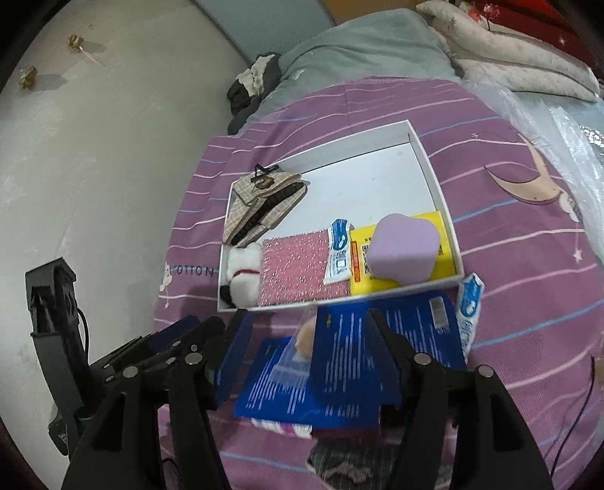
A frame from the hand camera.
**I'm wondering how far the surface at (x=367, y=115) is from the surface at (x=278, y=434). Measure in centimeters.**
About 41.5 centimeters

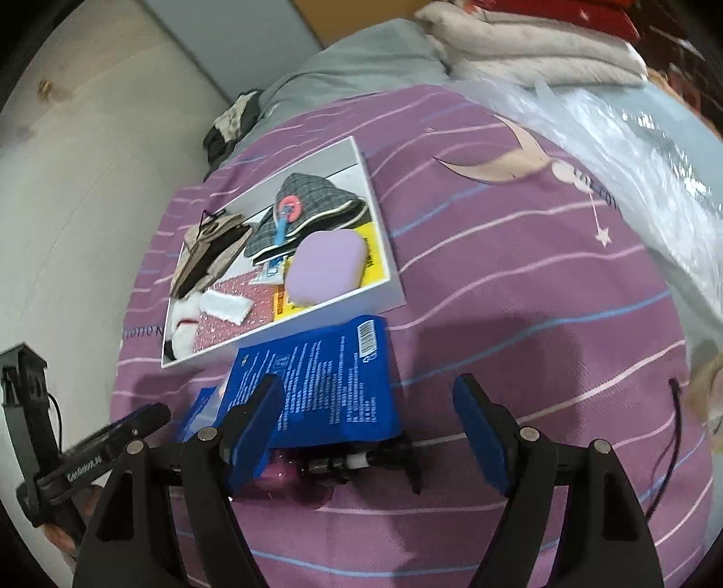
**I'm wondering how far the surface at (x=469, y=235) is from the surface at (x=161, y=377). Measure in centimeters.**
About 35.2 centimeters

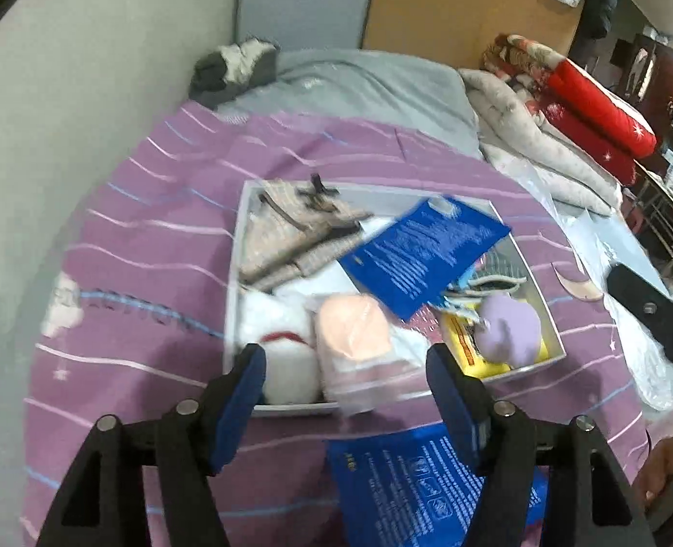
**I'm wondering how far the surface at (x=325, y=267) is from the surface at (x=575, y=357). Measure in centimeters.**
About 26.5 centimeters

